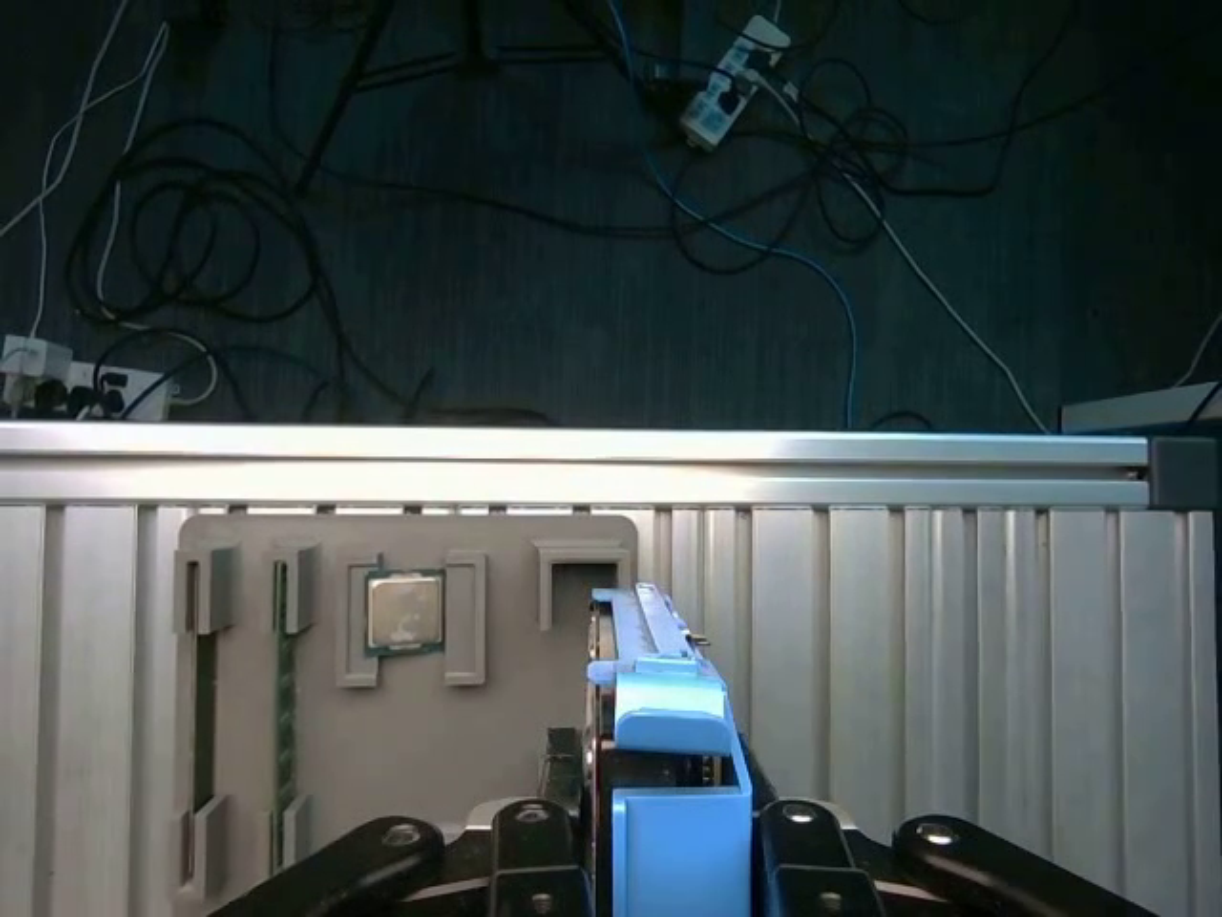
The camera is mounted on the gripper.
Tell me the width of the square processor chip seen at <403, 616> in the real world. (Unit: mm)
32 mm
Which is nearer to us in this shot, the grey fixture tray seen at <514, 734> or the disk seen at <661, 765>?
the disk
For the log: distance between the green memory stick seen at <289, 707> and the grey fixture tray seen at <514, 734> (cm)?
10.0 cm
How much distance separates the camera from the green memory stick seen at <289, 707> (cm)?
33.2 cm
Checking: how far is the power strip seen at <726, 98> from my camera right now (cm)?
122.5 cm
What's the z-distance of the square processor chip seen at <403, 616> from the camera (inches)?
13.3 in
